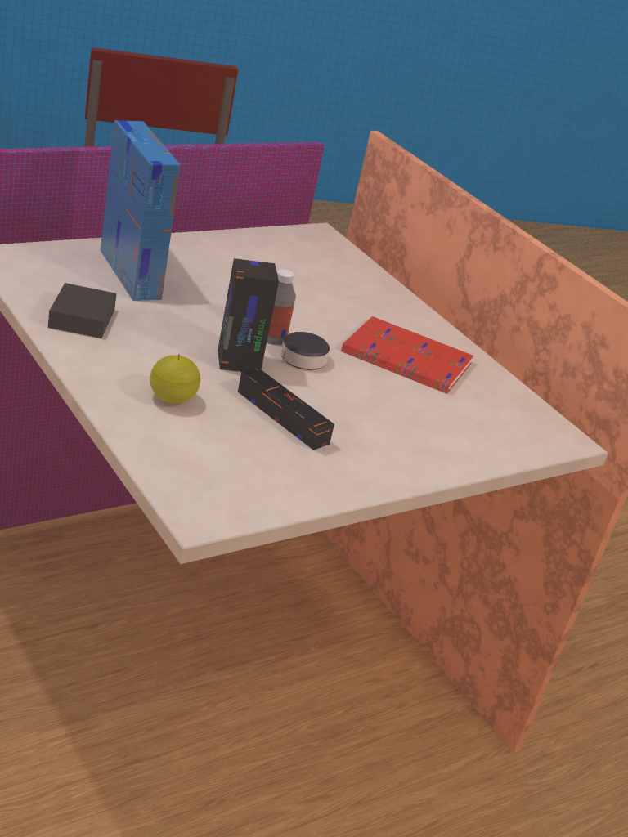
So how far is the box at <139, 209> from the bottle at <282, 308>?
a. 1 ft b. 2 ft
a

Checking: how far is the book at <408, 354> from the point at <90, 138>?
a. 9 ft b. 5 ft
b

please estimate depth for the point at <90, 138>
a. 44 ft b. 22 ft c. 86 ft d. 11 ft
d

